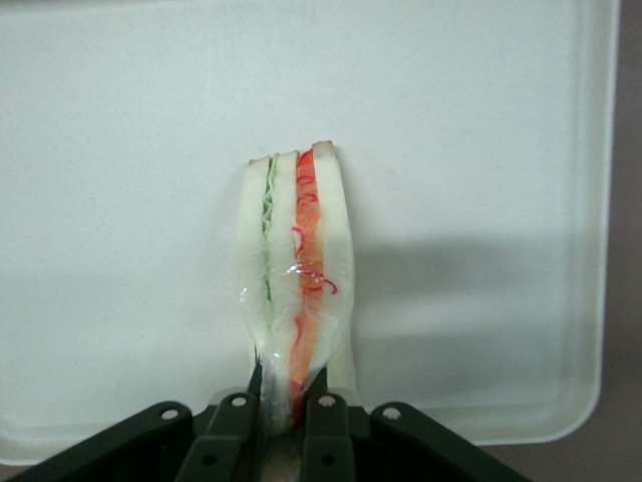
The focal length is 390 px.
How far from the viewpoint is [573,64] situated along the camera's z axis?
7.86 inches

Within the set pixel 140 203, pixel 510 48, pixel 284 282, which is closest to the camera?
pixel 284 282

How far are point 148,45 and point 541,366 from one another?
284 mm

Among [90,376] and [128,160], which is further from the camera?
[90,376]

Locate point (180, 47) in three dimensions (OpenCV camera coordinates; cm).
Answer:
(-7.6, -10.5, 20.5)

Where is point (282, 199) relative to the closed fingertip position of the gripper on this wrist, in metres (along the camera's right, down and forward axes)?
(-0.007, -0.075, 0.021)

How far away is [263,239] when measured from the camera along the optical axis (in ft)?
0.556

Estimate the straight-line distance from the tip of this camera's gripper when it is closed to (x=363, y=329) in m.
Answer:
0.073

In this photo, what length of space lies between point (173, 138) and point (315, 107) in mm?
80

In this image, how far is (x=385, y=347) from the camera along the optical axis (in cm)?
22.8

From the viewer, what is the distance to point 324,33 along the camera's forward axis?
7.93 inches

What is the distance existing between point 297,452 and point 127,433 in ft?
0.171

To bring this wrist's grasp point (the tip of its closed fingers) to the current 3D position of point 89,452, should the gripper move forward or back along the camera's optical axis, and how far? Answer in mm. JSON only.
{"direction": "back", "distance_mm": 69}

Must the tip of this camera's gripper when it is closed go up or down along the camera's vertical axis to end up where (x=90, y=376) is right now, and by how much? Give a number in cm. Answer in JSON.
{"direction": "down", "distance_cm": 2.8}

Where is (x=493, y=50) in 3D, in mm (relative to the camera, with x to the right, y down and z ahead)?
(88, -101, 200)

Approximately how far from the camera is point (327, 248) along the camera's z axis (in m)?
0.163

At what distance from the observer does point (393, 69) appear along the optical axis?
203mm

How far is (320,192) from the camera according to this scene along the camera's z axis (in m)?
0.183

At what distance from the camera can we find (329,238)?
16.5cm

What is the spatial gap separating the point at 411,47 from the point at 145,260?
188mm

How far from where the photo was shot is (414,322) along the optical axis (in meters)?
0.225

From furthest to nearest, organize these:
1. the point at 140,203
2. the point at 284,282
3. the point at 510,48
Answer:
the point at 140,203 > the point at 510,48 > the point at 284,282

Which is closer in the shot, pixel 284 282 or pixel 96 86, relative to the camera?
pixel 284 282

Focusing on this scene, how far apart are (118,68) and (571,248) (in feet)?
0.874

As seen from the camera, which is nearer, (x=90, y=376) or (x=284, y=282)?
(x=284, y=282)

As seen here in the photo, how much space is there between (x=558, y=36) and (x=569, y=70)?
0.71 inches

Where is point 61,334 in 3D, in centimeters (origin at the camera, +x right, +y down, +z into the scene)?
(-15.9, 5.4, 23.5)
